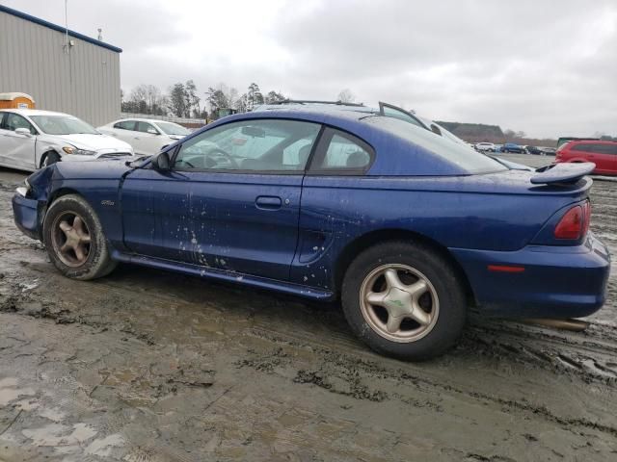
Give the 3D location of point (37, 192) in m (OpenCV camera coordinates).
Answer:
(-2.42, -0.34, 4.23)

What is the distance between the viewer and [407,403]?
96.7 inches

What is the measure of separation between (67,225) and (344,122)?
8.32 ft

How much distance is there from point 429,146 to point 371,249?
765 millimetres

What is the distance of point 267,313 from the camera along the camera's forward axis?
3.53 m

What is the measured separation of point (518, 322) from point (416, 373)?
1151 mm

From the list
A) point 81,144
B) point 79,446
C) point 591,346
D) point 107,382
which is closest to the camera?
point 79,446

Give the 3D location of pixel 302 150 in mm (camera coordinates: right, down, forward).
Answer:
(-42, -541, 3188)

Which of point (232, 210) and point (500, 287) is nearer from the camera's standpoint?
point (500, 287)

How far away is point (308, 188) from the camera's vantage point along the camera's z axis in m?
3.01

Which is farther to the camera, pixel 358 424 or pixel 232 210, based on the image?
pixel 232 210

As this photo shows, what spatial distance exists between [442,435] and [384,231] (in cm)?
115

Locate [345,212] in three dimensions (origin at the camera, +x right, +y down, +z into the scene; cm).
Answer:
(22, -11, 287)

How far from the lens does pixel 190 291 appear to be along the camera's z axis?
392cm

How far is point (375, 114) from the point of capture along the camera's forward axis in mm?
3557

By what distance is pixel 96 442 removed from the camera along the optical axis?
2.07 meters

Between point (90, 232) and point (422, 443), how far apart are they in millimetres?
3031

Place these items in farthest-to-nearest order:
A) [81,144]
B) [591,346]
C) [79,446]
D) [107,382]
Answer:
1. [81,144]
2. [591,346]
3. [107,382]
4. [79,446]

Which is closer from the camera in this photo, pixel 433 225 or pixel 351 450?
pixel 351 450

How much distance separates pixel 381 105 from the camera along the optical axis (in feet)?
14.8

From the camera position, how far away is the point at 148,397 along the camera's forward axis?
242 centimetres

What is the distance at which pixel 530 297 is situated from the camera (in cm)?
255

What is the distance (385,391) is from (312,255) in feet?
3.05
